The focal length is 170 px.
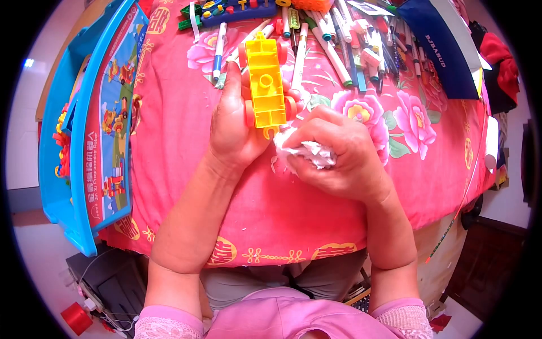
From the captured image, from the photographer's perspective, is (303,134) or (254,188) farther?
(254,188)

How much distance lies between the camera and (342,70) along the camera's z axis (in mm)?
209

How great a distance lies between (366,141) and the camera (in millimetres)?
130

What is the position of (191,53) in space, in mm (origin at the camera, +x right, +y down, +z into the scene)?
(-130, -182, 221)

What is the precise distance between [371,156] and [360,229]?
0.480 feet

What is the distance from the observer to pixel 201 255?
0.203 m

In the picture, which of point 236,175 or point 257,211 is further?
point 257,211

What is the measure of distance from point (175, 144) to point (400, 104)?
14.05 inches

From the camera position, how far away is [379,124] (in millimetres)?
207

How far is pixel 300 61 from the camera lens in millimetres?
216

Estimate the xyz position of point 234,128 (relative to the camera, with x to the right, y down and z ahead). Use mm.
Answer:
(-34, -33, 159)

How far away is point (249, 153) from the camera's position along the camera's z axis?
186 mm

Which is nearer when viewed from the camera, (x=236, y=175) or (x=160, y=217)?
(x=236, y=175)

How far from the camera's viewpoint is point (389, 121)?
0.214 metres

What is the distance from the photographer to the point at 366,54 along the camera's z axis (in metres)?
0.199

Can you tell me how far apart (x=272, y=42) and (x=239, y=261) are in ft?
0.970

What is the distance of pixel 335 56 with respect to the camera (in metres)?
0.210

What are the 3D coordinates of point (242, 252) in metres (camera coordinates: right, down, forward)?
(-0.041, 0.129, 0.229)

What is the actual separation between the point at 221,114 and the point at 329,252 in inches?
9.31

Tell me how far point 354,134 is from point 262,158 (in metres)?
0.117

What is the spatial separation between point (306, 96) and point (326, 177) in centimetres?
12.5
